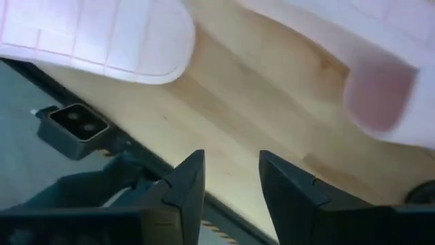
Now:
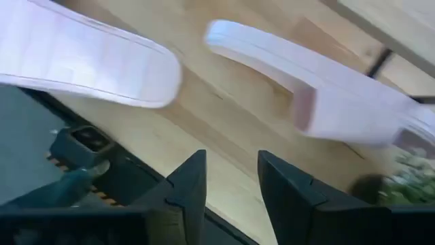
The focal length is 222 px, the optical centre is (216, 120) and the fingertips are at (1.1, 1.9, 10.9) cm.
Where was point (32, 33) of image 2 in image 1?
out of view
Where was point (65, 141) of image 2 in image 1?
[47, 126]
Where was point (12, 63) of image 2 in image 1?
out of view
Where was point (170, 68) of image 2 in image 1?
[181, 28]
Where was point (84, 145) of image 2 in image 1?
[69, 132]
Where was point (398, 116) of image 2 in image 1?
out of view
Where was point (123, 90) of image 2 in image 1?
[114, 59]
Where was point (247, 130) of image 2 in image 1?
[279, 115]
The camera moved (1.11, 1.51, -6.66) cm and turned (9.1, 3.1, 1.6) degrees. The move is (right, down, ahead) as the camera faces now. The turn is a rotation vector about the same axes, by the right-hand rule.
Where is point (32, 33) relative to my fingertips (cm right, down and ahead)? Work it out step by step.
Match in image 1: out of view, so can't triangulate
Depth ≈ 21.8 cm
Right of the camera ≈ -18.3 cm
Down from the camera ≈ -8.7 cm
From the fingertips = (right, down, depth) - fingertips = (-18.3, -8.7, 21.8) - (1.1, 1.9, 10.9) = (-19.4, -10.6, 10.9) cm
Between the fingers? no
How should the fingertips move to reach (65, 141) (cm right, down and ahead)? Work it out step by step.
Match in image 1: (47, 126)
Lens distortion: small
Corrected for the turn = (47, 126) rotated by (-9.1, -3.1, -1.6) degrees = (24, 168)
Parallax in x = 24 - 65 = -41 px
Pixels from centre = 24 - 216 = -192 px
Depth = (focal length × move right - pixels from centre × move ahead) / parallax = (222 × 1.11 - (-192) × (-6.66)) / (-41) = (246.42 - 1278.72) / (-41) = -1032.3 / (-41) = 25.2 cm
Right of the camera ≈ -17.4 cm
Down from the camera ≈ 2.3 cm
From the fingertips = (right, down, depth) - fingertips = (-17.4, 2.3, 25.2) - (1.1, 1.9, 10.9) = (-18.5, 0.4, 14.3) cm
Between the fingers? no
